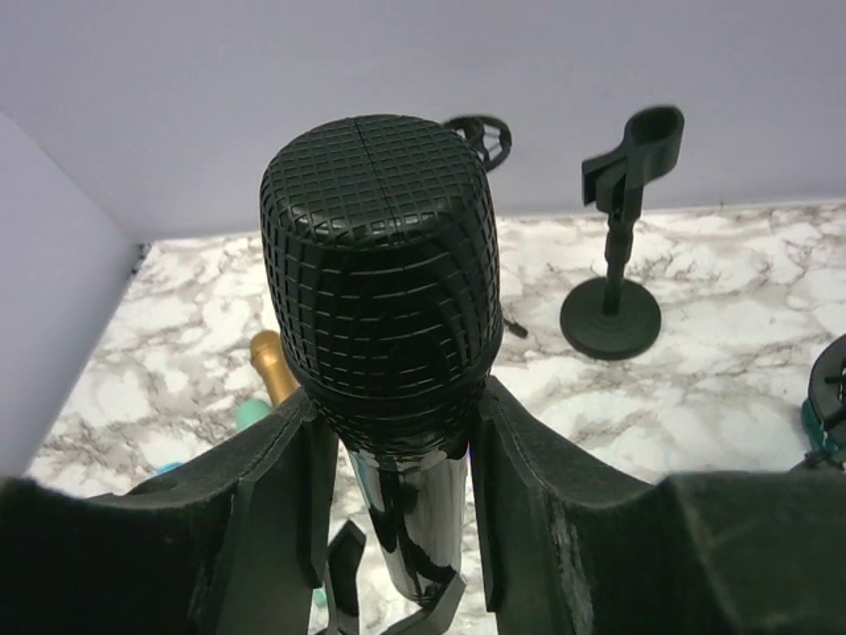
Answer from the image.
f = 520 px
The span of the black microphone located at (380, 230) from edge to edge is 1.6 in.
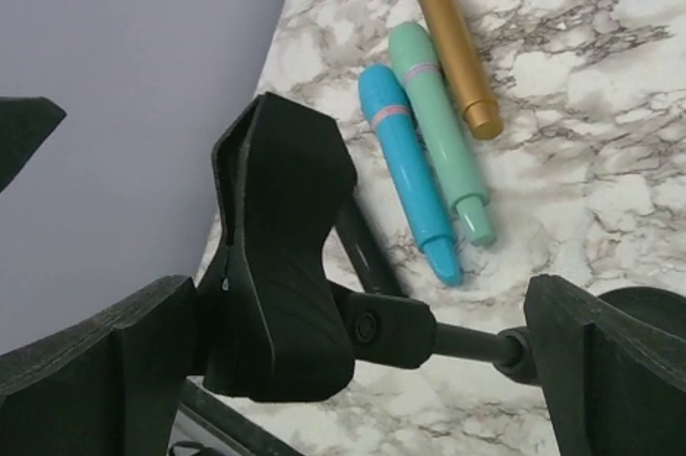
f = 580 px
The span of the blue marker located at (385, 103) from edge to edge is 1.2 in.
